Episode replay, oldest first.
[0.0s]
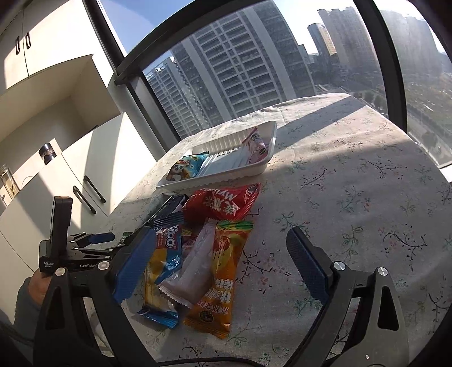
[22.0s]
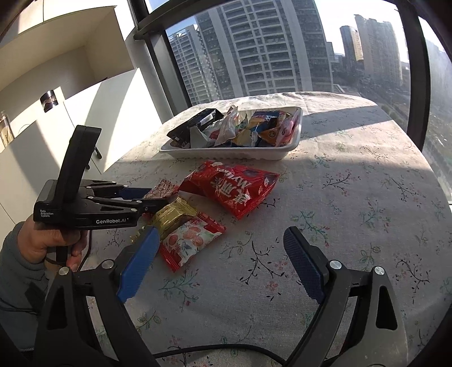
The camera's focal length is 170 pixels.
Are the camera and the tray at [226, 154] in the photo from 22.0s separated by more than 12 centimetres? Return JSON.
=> {"value": true}
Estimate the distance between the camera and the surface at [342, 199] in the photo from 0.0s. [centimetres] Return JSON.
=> {"value_cm": 16.7}
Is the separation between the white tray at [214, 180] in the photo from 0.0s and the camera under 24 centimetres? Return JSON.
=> {"value": false}
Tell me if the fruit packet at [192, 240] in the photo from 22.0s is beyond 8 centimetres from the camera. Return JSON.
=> {"value": true}
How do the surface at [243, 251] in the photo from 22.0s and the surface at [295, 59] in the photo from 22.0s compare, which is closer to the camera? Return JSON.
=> {"value": "surface at [243, 251] in the photo from 22.0s"}
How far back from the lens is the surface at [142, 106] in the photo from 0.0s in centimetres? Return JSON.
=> {"value_cm": 73.5}
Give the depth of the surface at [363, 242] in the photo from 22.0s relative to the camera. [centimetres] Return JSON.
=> {"value_cm": 11.7}
